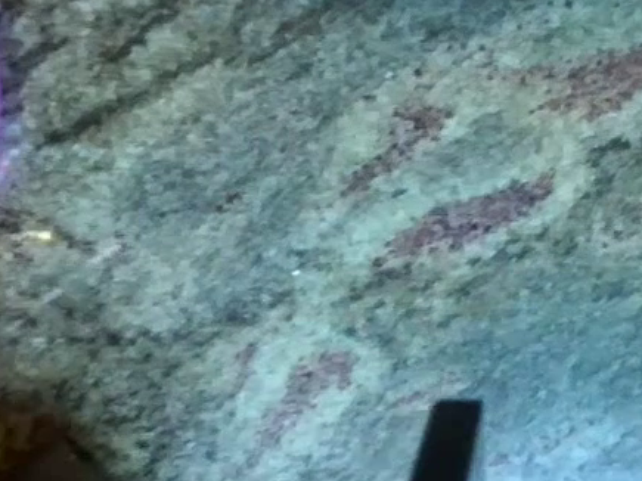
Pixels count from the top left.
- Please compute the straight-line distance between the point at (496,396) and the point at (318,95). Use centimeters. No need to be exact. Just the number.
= 17
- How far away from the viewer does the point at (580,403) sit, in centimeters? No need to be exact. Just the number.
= 52
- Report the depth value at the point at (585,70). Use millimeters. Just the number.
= 476
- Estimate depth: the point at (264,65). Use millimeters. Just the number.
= 500
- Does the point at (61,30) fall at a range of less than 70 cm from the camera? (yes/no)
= Yes
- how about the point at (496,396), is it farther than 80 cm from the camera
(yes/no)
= No
